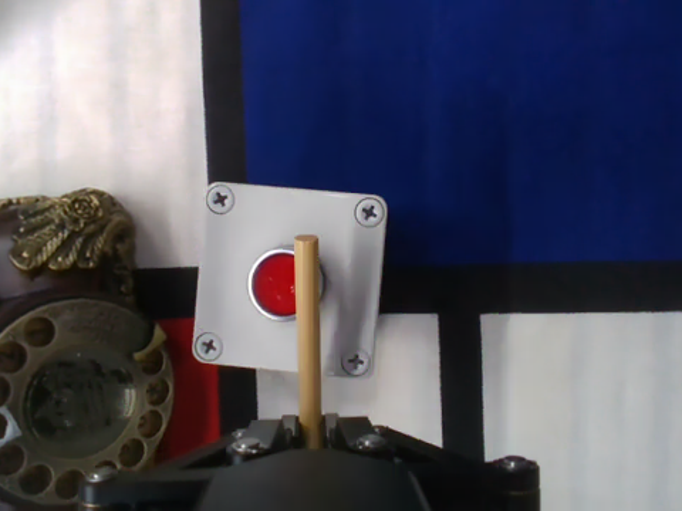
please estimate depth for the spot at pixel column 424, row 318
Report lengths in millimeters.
334mm
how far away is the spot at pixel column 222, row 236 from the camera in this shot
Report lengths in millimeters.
256mm
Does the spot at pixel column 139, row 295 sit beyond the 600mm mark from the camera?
No
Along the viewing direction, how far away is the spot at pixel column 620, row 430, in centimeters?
33.2cm
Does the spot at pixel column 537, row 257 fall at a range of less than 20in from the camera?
Yes
